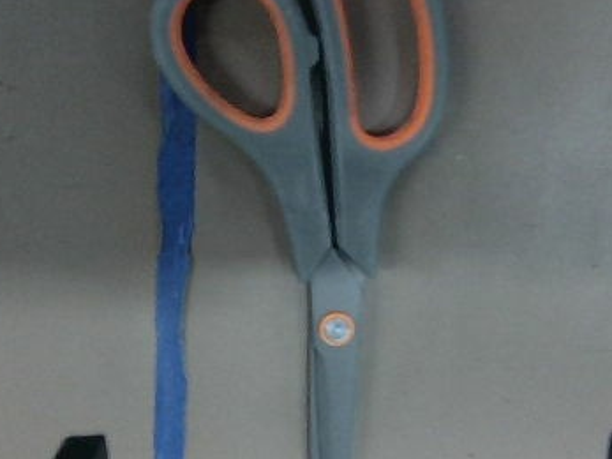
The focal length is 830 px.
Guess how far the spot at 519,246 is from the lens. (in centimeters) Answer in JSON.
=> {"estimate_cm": 24.8}
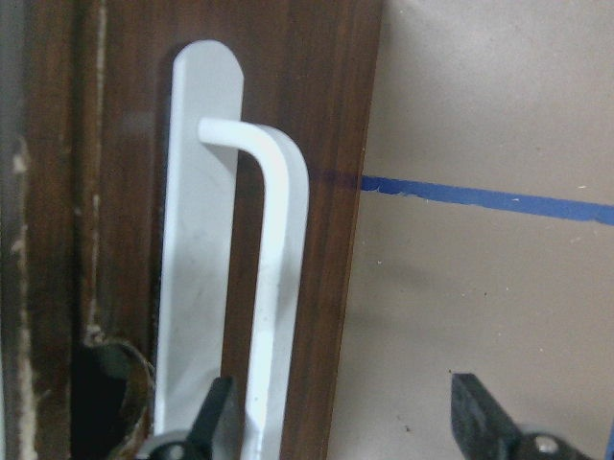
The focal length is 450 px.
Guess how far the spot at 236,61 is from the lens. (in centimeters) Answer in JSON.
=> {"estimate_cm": 13.0}
